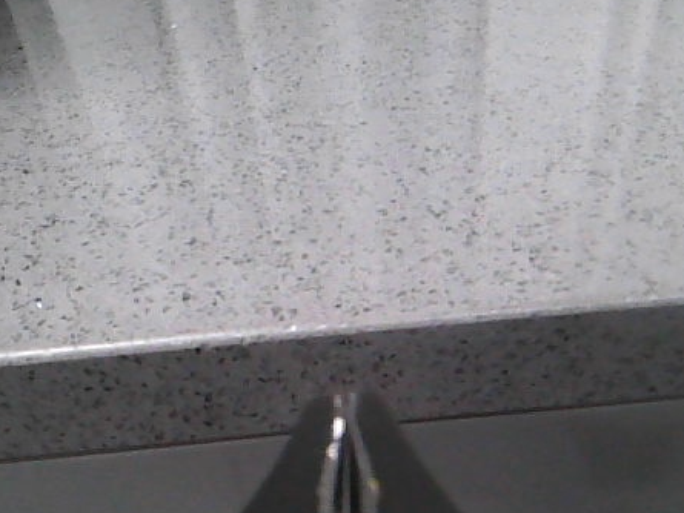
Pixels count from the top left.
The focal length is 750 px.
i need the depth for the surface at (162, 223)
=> 24.3 cm
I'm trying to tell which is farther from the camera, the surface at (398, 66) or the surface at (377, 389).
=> The surface at (398, 66)
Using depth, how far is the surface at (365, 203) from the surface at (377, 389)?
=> 6.5 cm
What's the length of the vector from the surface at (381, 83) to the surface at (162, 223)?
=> 11.9 cm
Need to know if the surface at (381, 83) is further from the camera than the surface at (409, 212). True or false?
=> True
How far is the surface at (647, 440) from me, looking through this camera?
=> 22.2 cm
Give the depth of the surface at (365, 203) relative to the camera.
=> 24.4 cm
